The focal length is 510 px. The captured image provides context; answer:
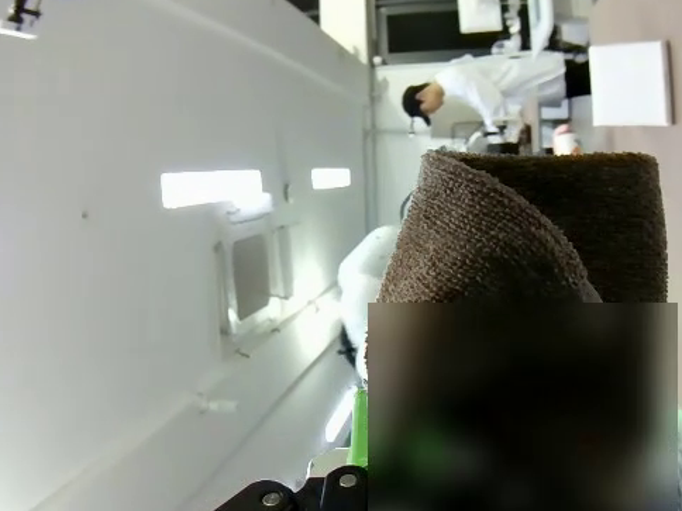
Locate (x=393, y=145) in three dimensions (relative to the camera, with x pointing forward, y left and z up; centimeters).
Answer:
(602.0, -62.1, 131.0)

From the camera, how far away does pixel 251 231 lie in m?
3.35

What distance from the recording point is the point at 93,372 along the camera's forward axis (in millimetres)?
1957

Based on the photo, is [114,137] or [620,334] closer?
[620,334]

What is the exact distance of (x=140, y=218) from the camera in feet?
7.52

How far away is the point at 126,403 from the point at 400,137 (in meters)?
4.71

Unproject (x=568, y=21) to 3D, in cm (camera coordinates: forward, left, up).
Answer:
(156.4, -79.1, 83.2)

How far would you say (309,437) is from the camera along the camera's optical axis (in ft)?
13.14

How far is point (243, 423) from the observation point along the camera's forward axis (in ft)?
10.14

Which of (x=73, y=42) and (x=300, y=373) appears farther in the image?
(x=300, y=373)

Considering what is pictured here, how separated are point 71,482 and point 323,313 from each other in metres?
2.96

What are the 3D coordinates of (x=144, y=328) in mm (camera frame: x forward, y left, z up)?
(2298, 930, -341)

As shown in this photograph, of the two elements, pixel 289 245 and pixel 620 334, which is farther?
pixel 289 245

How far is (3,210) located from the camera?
60.69 inches

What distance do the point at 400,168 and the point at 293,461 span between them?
11.989 feet

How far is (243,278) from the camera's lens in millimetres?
3219

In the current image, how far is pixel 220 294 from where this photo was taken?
9.677 feet

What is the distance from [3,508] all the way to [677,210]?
207.9 cm

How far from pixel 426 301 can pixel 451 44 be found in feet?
21.05

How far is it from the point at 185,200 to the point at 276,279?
119.5cm

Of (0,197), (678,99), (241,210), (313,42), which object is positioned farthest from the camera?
(313,42)

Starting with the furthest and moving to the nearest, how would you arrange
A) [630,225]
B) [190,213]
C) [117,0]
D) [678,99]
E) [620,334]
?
1. [190,213]
2. [117,0]
3. [678,99]
4. [630,225]
5. [620,334]

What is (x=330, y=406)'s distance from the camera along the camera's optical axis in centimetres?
446.1
